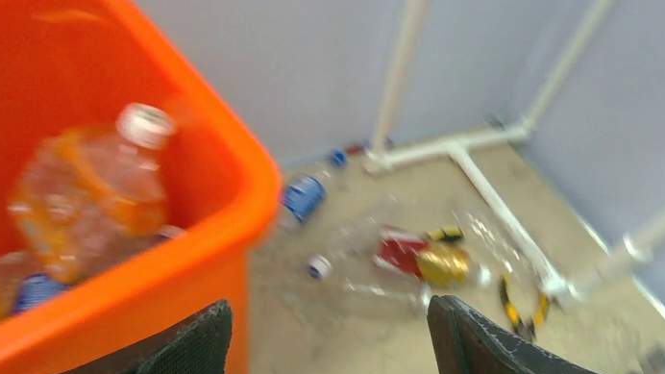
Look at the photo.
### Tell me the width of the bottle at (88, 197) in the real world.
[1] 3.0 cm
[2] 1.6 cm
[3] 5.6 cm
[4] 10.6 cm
[4]

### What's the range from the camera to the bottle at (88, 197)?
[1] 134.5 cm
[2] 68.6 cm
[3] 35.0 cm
[3]

